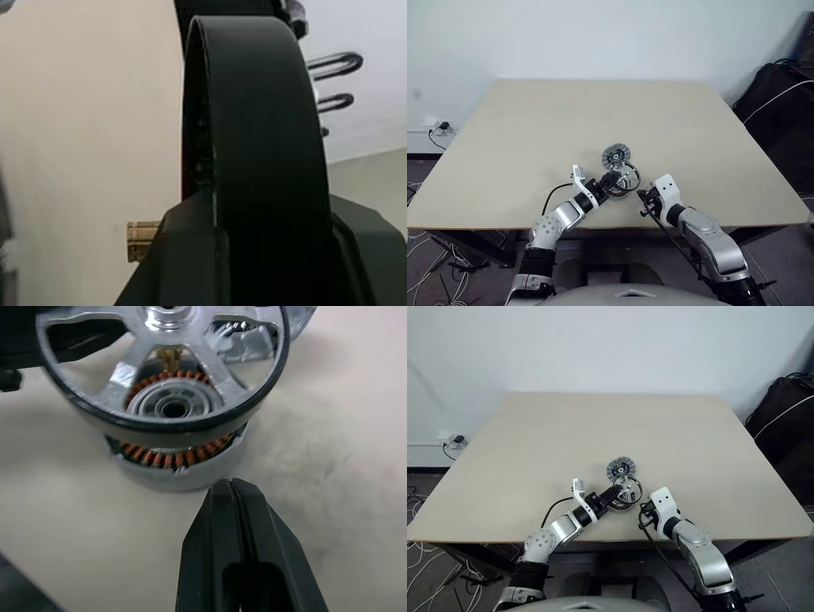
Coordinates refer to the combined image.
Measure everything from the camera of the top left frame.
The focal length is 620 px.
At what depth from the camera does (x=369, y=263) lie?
0.225ft

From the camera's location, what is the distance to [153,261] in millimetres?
72

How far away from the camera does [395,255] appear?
70 mm

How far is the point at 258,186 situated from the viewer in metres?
0.08

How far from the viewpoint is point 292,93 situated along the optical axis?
0.09 metres

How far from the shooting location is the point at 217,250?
0.234ft

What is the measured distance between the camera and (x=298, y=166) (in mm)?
79
